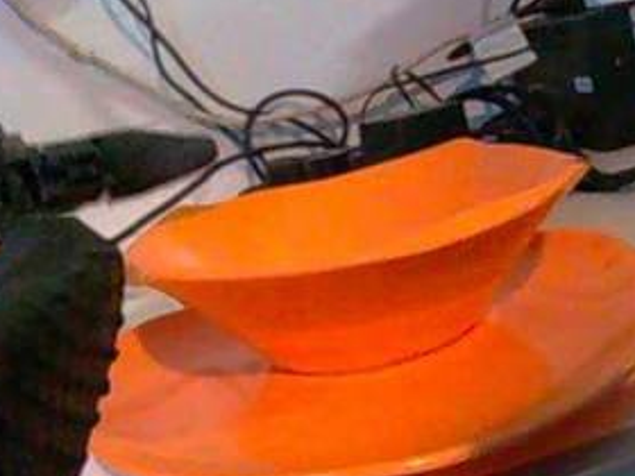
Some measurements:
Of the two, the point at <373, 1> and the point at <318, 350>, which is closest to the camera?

the point at <318, 350>

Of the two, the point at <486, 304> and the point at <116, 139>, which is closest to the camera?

the point at <486, 304>

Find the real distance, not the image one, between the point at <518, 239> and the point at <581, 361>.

4.6 cm

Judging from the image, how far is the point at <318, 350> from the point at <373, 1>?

58.8 cm

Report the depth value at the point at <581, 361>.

29.2 cm

